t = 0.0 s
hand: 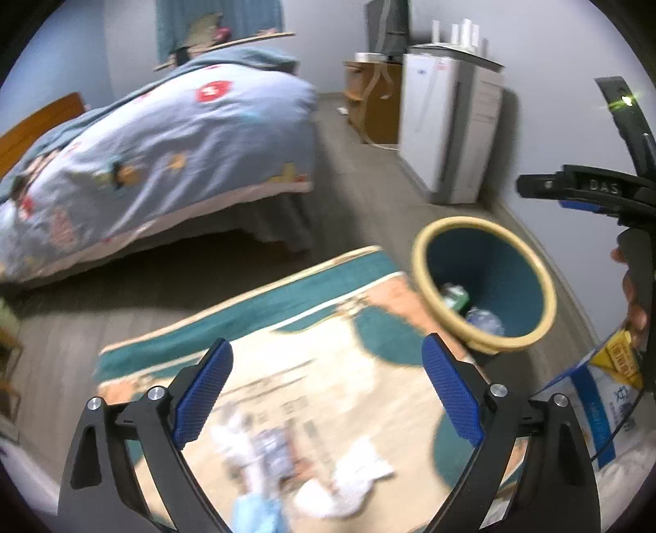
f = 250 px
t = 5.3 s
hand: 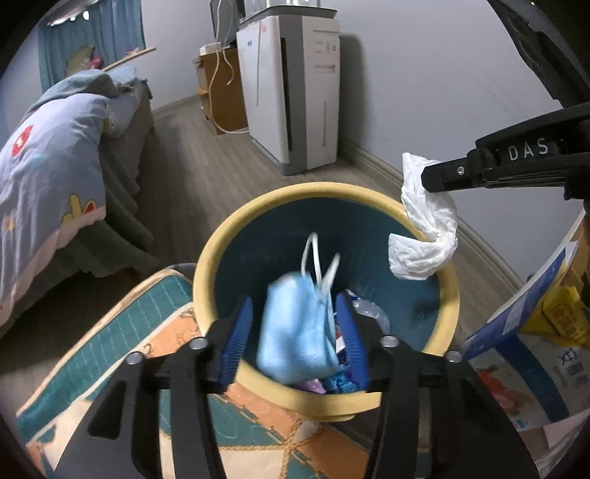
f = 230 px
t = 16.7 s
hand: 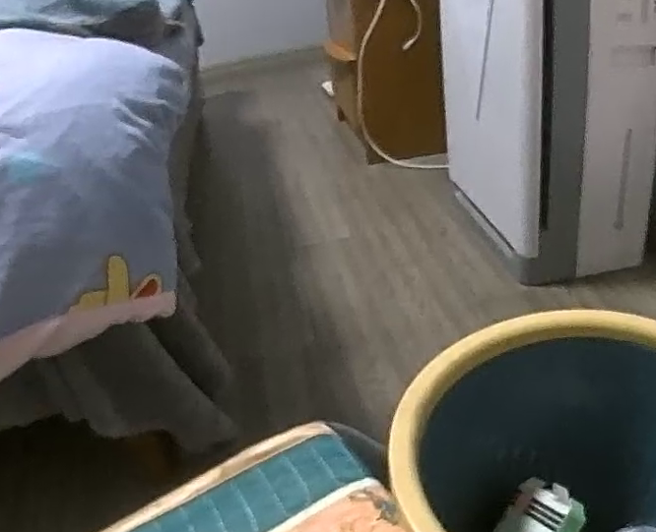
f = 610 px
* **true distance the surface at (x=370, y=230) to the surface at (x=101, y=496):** 0.707 m
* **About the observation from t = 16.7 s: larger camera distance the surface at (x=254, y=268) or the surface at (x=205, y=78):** the surface at (x=205, y=78)
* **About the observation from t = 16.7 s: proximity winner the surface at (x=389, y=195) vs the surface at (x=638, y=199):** the surface at (x=638, y=199)
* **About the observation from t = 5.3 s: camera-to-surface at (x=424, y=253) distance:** 0.142 m
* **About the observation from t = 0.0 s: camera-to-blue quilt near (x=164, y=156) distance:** 0.407 m
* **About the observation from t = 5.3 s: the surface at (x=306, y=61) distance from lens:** 0.515 m
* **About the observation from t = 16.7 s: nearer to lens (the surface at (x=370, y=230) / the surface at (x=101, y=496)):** the surface at (x=101, y=496)
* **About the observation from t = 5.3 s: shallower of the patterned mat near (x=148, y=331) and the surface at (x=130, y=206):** the patterned mat near (x=148, y=331)
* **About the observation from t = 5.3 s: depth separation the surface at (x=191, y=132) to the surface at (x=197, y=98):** 0.912 m
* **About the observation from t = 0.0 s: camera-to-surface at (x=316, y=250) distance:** 0.748 m
